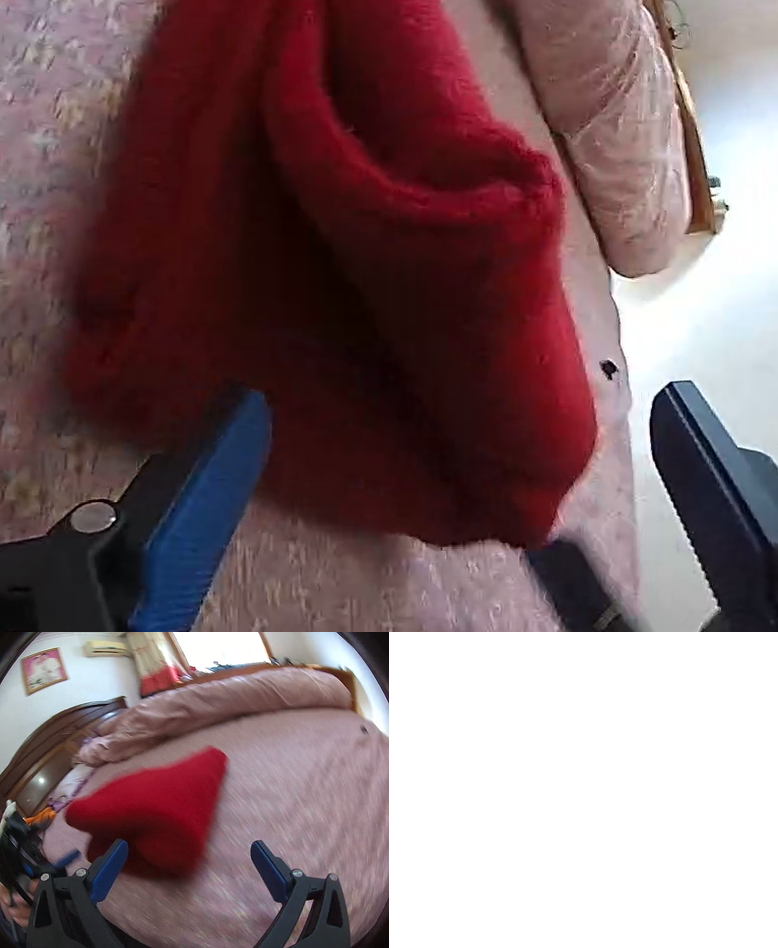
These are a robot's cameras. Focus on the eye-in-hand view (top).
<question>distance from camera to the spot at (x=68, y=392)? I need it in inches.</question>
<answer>5.3 inches</answer>
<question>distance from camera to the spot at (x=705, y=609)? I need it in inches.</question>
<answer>59.6 inches</answer>
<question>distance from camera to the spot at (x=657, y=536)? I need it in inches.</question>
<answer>67.3 inches</answer>
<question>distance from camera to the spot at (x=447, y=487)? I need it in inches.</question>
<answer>9.4 inches</answer>
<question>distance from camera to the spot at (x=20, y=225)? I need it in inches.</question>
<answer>5.0 inches</answer>
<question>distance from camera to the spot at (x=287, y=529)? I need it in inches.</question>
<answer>8.1 inches</answer>
